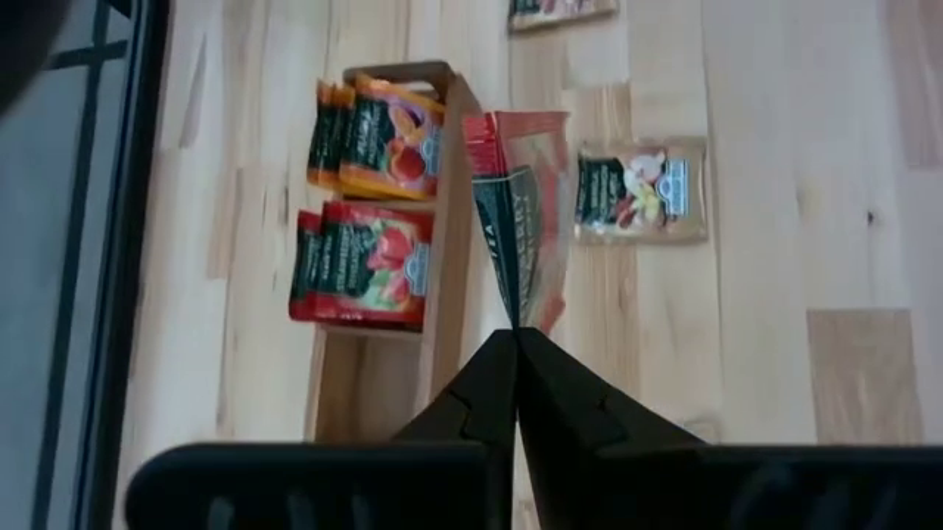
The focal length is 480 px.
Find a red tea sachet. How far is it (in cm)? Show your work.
Pixel: (374, 248)
Opposite edges: (367, 324), (378, 209)
Size in pixels = √((378 - 367)² + (324 - 209)²) = 116 px
Physical size ≈ 6.9 cm
Distance from the camera = focal length × physical size / size in pixels = 480 × 6.9 / 116 = 28.6 cm
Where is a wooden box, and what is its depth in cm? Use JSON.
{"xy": [380, 370], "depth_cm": 32.0}
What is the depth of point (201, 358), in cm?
37.3
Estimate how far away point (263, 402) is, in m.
0.351
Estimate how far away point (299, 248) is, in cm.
27.6
